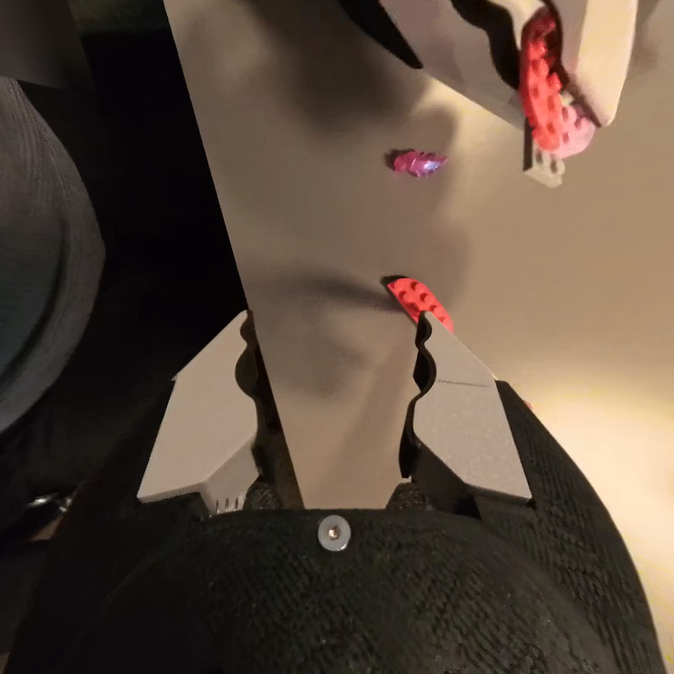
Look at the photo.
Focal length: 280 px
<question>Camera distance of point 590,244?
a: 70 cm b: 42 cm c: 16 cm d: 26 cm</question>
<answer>c</answer>
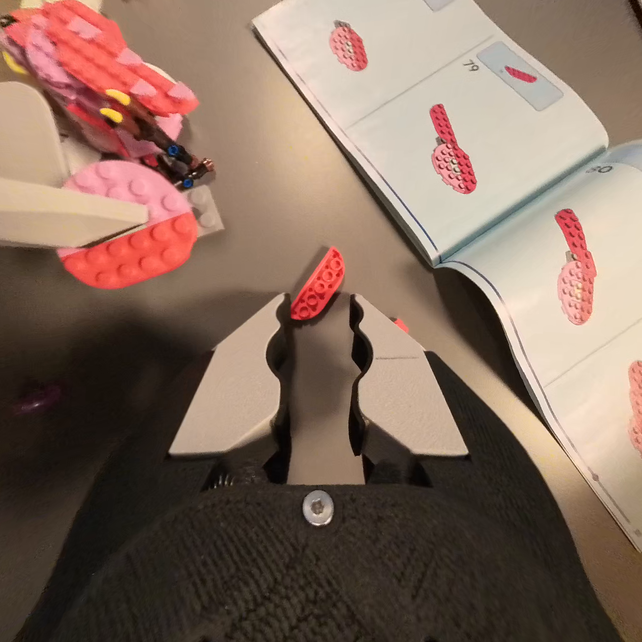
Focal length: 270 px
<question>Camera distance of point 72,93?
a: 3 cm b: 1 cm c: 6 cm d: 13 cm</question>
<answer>d</answer>
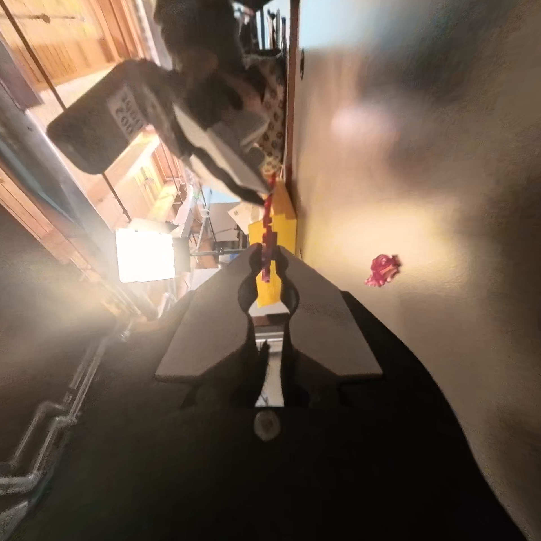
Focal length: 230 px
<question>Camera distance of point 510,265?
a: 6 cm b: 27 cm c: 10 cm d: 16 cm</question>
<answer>a</answer>
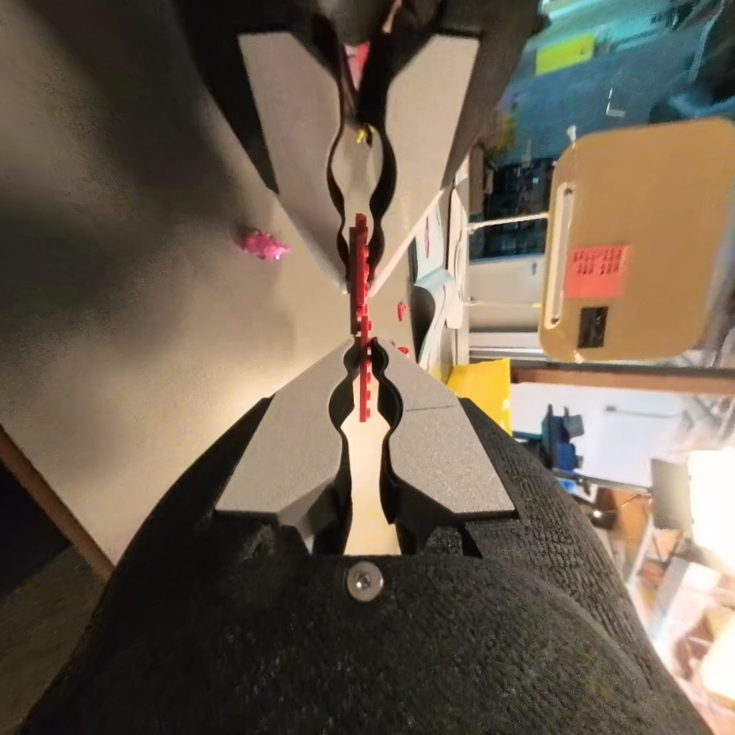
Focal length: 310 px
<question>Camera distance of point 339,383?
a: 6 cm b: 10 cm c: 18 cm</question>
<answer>b</answer>
